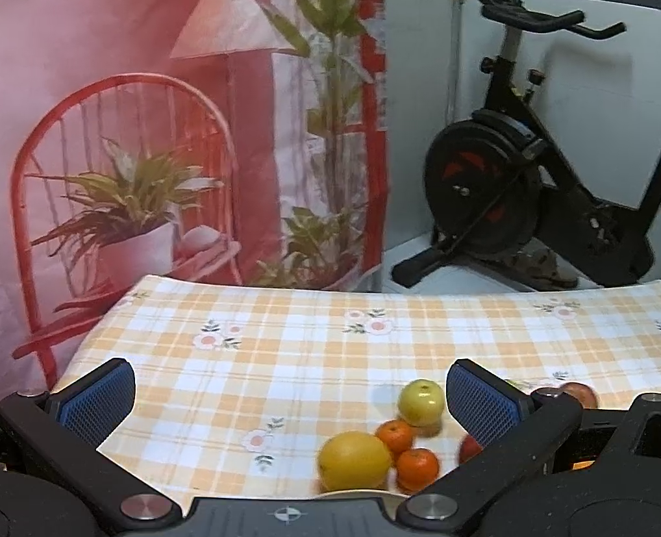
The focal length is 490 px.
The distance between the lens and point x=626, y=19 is 1167 millimeters.
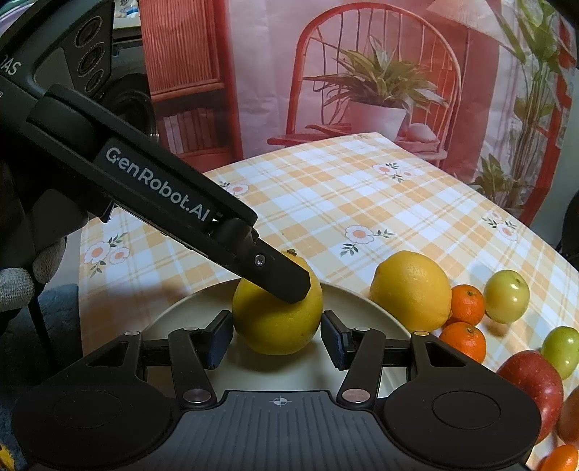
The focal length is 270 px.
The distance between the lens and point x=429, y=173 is 385 millimeters.
